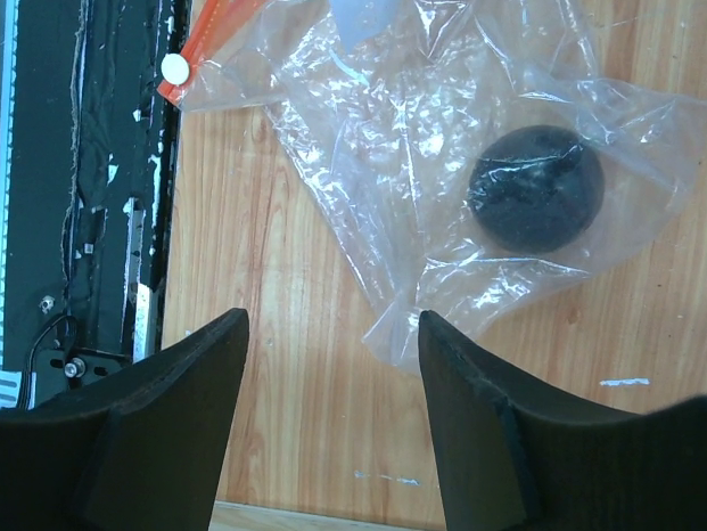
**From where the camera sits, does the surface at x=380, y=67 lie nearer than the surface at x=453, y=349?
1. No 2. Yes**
1

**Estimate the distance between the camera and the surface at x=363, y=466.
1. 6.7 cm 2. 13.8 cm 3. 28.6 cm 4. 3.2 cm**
3

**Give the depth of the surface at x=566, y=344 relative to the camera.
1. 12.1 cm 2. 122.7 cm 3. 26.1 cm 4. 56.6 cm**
3

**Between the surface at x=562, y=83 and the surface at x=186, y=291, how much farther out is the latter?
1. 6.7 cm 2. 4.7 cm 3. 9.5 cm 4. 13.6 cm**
2

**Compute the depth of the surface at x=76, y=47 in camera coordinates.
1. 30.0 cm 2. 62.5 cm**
1

